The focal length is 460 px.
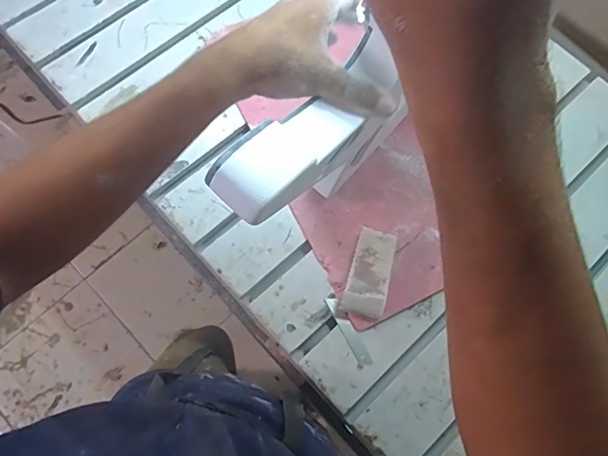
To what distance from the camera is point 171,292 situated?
145.1 centimetres

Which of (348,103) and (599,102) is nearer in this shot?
(348,103)

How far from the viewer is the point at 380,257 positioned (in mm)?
629

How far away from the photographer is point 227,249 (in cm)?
67.1

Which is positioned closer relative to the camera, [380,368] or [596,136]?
[380,368]

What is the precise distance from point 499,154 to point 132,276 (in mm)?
1428

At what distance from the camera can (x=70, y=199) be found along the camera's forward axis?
331 mm

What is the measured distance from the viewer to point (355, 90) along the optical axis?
1.146 feet

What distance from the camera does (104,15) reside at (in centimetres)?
79.6

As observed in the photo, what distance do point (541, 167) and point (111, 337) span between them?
142.6 centimetres

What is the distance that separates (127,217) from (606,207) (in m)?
1.288

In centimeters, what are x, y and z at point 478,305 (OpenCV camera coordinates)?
(7.5, 3.3, 20.0)

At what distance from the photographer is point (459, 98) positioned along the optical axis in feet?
0.528

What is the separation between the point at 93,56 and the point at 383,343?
0.651 meters

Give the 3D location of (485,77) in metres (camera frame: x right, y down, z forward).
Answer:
(0.061, -0.051, 0.158)

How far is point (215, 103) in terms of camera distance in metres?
0.335

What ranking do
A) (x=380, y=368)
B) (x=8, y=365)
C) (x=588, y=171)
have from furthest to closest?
(x=8, y=365) > (x=588, y=171) > (x=380, y=368)

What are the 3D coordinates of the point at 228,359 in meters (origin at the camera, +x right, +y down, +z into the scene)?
(-0.154, 0.266, 0.936)

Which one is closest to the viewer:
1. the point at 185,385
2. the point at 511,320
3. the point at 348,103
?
the point at 511,320

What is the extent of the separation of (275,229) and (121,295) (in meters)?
0.932

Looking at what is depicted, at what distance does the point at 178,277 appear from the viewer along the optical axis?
1465mm

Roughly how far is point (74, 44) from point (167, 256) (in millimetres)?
806

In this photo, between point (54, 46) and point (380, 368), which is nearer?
point (380, 368)
